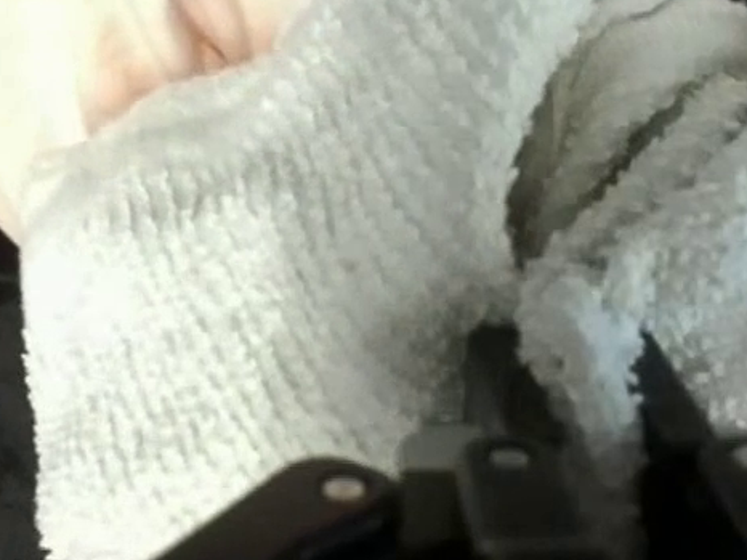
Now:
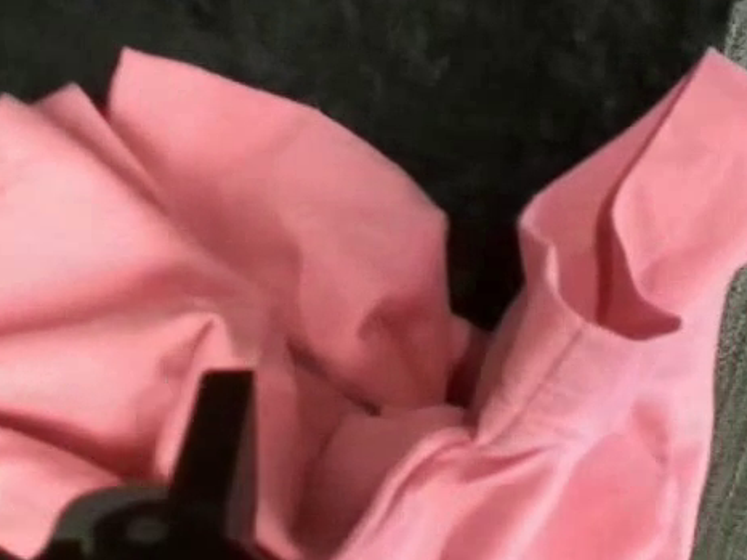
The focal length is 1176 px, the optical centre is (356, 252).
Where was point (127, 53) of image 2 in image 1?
out of view
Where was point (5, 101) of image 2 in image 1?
out of view
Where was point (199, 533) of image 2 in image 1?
on the gripper
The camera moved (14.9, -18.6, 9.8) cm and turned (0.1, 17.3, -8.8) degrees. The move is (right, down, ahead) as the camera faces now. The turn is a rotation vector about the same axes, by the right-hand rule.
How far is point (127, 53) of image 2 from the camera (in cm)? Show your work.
In image 1: out of view, so can't triangulate
Depth ≈ 26.6 cm
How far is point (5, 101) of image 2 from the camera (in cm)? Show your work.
In image 1: out of view, so can't triangulate
Depth ≈ 25.6 cm
